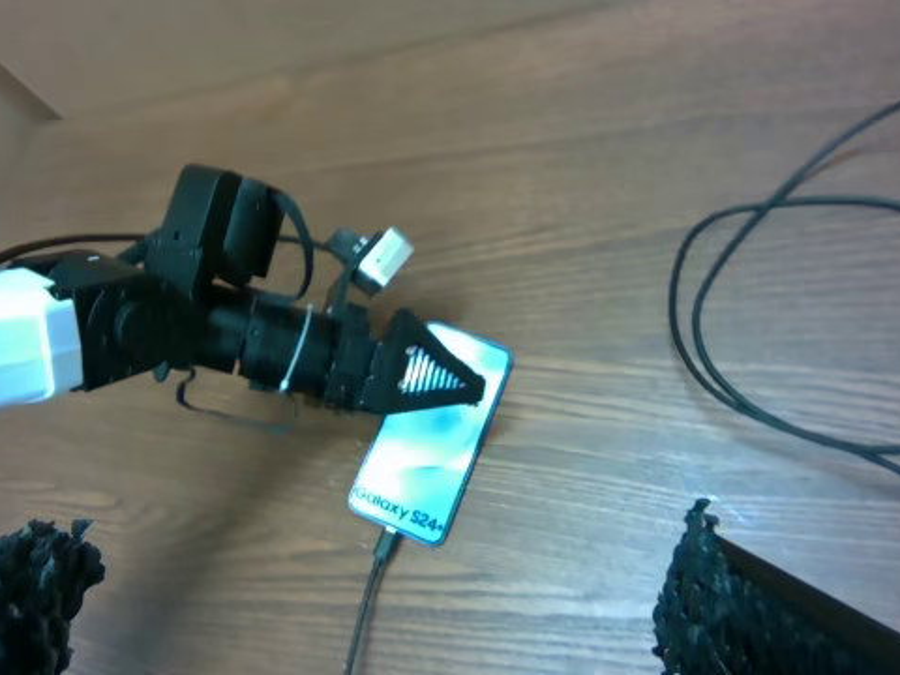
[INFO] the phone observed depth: 0.46 m
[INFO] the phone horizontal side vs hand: Right
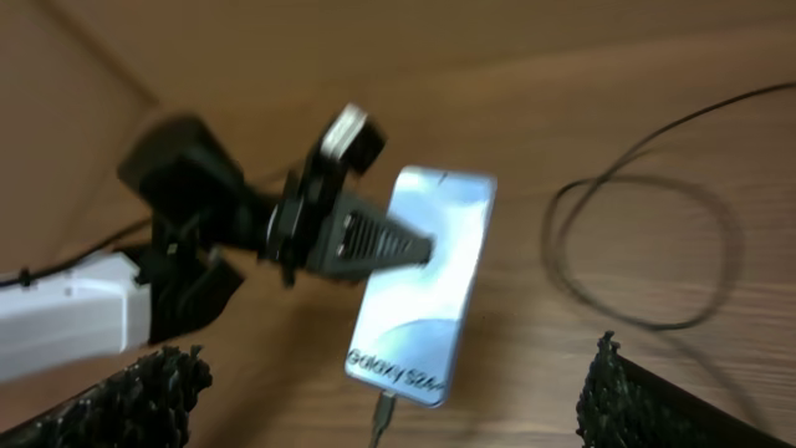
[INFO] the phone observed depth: 0.28 m
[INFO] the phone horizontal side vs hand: Right
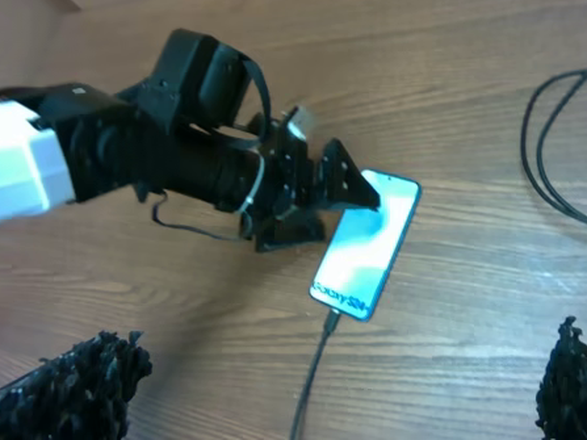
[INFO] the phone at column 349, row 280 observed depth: 0.46 m
